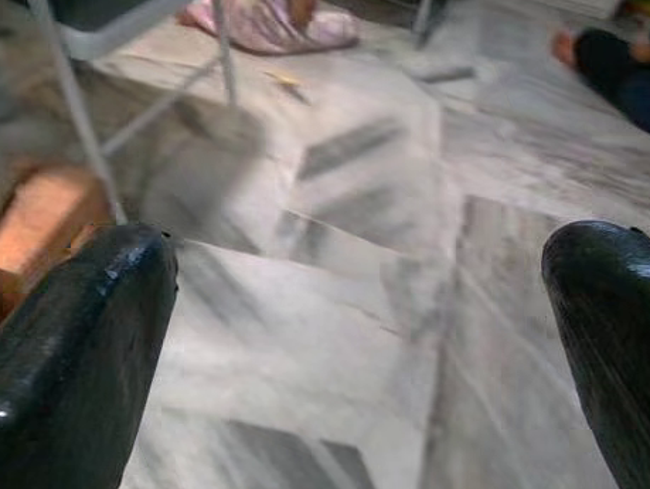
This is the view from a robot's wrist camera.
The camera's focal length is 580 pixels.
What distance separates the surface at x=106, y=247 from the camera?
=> 3.4 inches
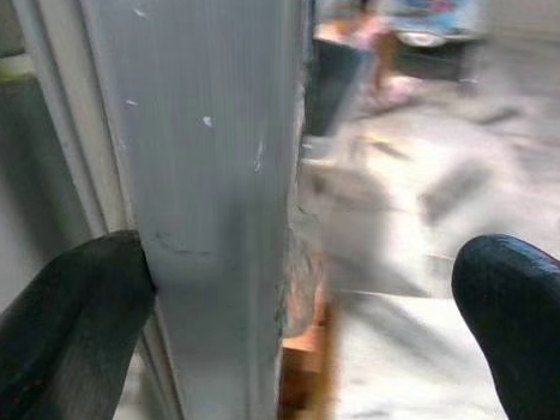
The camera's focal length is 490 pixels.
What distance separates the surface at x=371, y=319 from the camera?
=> 39.2 inches
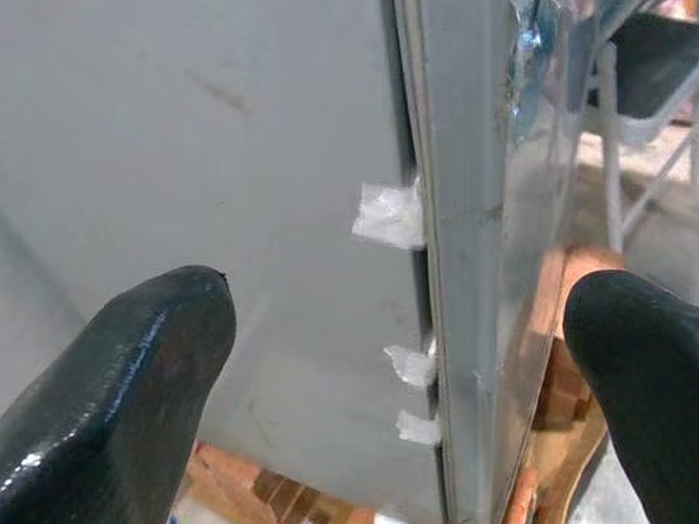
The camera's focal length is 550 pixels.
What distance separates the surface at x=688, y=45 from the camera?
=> 36.0 inches
